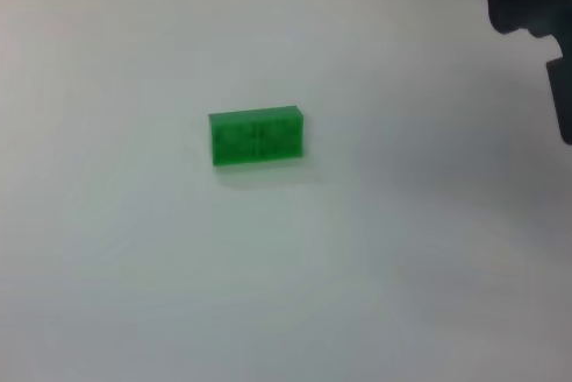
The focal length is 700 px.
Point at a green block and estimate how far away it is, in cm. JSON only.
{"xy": [262, 135], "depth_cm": 23.9}
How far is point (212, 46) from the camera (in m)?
0.262
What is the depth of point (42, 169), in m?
0.241
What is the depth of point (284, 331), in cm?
22.3
